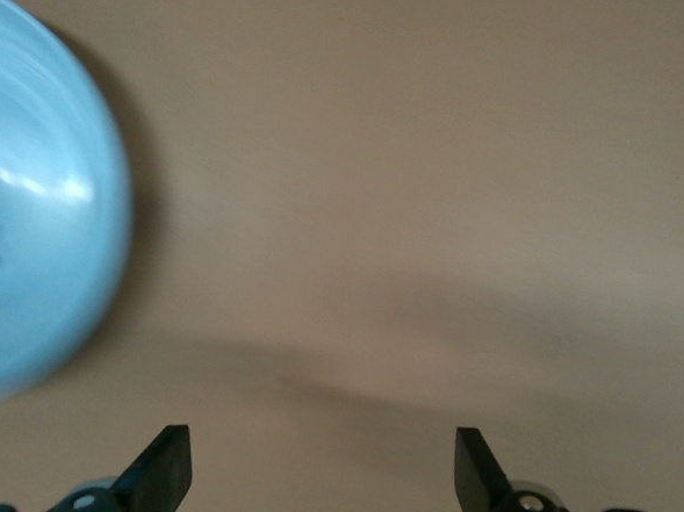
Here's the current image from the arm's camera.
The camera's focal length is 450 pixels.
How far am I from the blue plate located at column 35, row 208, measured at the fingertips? ~18.6 centimeters
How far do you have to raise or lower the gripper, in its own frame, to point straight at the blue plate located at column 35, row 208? 9.4 centimeters up
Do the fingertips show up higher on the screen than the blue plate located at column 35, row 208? no
